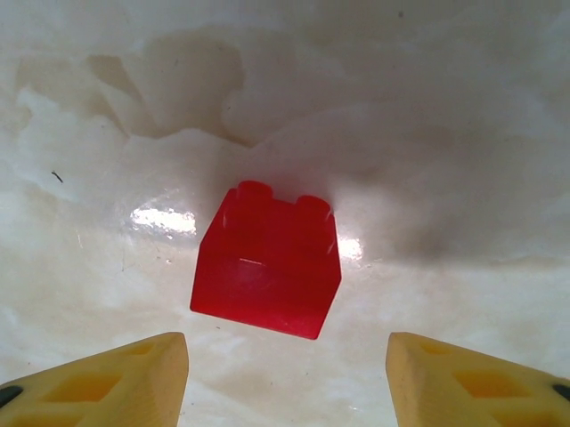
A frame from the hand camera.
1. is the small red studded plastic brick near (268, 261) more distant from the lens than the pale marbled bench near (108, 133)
no
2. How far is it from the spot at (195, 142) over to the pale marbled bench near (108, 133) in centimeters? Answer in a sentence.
Going straight from the spot at (195, 142) to the pale marbled bench near (108, 133) covers 2.5 centimetres.
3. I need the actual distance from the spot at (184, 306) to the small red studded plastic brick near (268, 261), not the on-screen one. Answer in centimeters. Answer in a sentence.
The estimated distance from the small red studded plastic brick near (268, 261) to the spot at (184, 306) is 6.2 centimetres.
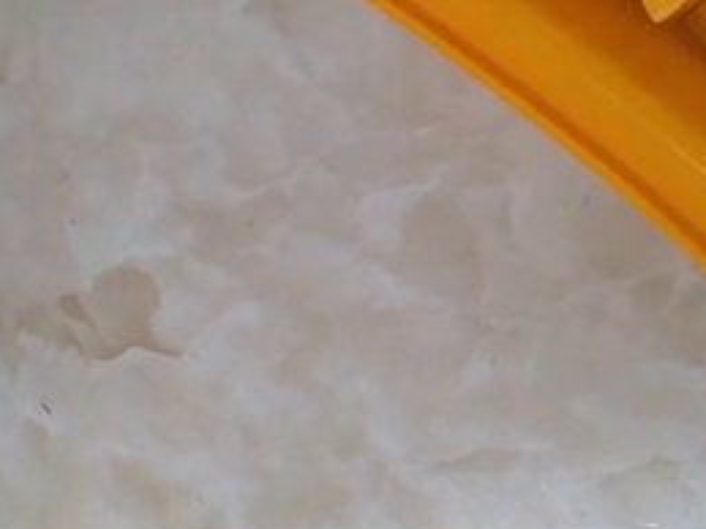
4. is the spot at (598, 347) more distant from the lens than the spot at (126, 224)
no
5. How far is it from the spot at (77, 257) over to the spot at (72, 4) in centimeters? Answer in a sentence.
Going straight from the spot at (77, 257) to the spot at (72, 4) covers 7.1 centimetres.
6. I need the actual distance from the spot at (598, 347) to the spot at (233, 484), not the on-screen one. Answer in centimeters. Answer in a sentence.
The estimated distance from the spot at (233, 484) to the spot at (598, 347) is 11.5 centimetres.
